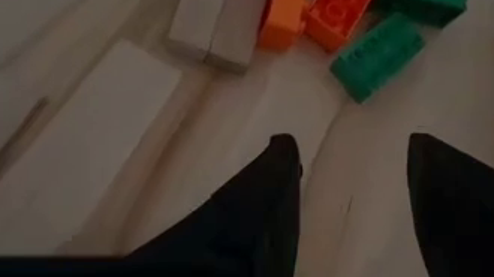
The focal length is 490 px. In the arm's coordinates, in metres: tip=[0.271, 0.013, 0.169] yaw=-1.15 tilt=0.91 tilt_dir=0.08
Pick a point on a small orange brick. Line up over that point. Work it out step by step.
Small orange brick: pixel (283, 26)
Spot straight below the gripper: (201, 262)
Gap right in the picture ≈ 0.027 m
Gap up in the picture ≈ 0.128 m
Picture right, in the arm's axes = (cos(yaw), sin(yaw)) = (cos(-1.15), sin(-1.15)) = (0.408, -0.913)
Picture up, in the arm's axes = (-sin(yaw), cos(yaw)) = (0.913, 0.408)
Move = gap right × picture right + gap up × picture up = 0.027 × (0.408, -0.913) + 0.128 × (0.913, 0.408) = (0.128, 0.028) m
New position = tip + move = (0.271, 0.013) + (0.128, 0.028) = (0.399, 0.041) m
Distance to move = √(0.128² + 0.028²) = 0.131 m
Lined up before the move (within 0.02 m)? 0.131 ≥ 0.02, so no
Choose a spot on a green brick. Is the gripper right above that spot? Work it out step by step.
Green brick: pixel (373, 59)
Spot straight below the gripper: (201, 262)
Gap right in the picture ≈ 0.093 m
Gap up in the picture ≈ 0.127 m
Picture right, in the arm's axes = (cos(yaw), sin(yaw)) = (cos(-1.15), sin(-1.15)) = (0.408, -0.913)
Picture up, in the arm's axes = (-sin(yaw), cos(yaw)) = (0.913, 0.408)
Move = gap right × picture right + gap up × picture up = 0.093 × (0.408, -0.913) + 0.127 × (0.913, 0.408) = (0.154, -0.033) m
New position = tip + move = (0.271, 0.013) + (0.154, -0.033) = (0.425, -0.020) m
Distance to move = √(0.154² + (-0.033)²) = 0.157 m
Lined up (within 0.02 m)? 0.157 ≥ 0.02, so no
